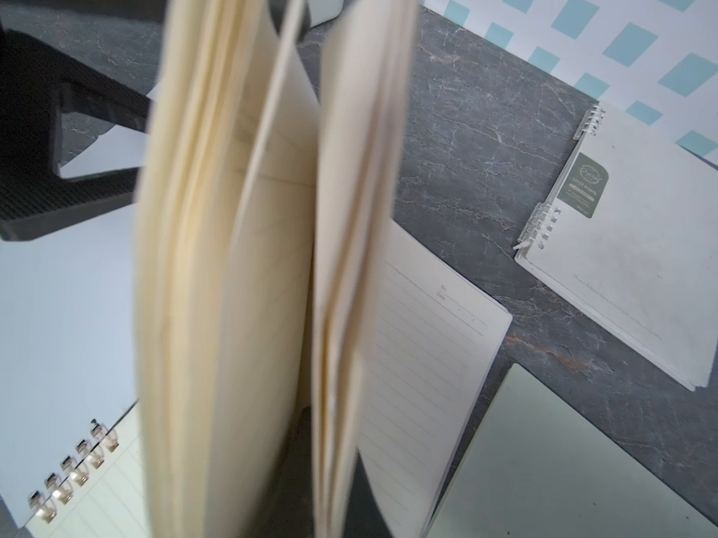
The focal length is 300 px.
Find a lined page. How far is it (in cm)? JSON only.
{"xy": [443, 323], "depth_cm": 22.6}
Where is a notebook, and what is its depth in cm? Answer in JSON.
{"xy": [625, 240], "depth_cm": 25.5}
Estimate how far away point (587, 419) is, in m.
0.209
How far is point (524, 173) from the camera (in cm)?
28.9
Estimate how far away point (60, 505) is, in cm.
16.9
